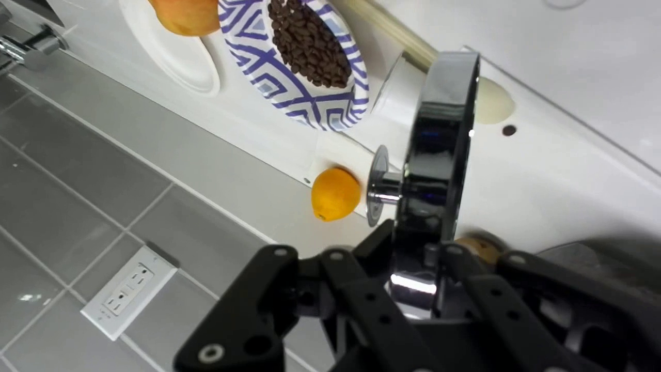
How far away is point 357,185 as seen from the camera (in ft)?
1.532

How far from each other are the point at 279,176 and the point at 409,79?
1.166 feet

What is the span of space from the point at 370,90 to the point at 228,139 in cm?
36.5

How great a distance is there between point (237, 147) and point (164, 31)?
20.9 cm

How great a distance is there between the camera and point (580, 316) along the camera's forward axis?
102 millimetres

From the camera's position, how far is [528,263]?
0.384 ft

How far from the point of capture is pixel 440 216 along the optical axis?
133mm

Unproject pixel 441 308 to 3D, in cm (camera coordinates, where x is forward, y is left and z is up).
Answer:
(12.7, -3.6, -4.0)

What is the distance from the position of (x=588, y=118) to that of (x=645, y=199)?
7.8cm

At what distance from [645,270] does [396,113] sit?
22.8 centimetres

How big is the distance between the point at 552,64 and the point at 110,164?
0.674 meters

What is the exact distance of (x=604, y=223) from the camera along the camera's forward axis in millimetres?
299

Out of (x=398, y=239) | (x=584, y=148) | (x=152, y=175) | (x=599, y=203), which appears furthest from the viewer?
(x=152, y=175)

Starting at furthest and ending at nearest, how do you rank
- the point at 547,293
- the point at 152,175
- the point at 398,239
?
the point at 152,175
the point at 398,239
the point at 547,293

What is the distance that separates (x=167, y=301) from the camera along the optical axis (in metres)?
0.512

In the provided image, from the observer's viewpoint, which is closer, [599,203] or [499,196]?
[599,203]

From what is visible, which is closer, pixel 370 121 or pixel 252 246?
pixel 370 121

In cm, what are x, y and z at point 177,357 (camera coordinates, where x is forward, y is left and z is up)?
(8.1, 3.3, -3.6)

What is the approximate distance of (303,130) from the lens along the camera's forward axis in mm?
458

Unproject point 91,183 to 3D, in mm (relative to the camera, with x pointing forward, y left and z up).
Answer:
(644, 411, 8)

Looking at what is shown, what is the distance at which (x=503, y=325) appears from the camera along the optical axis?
85 millimetres

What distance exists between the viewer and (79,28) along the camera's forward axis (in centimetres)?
65.2

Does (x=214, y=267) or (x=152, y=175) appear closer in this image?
(x=214, y=267)
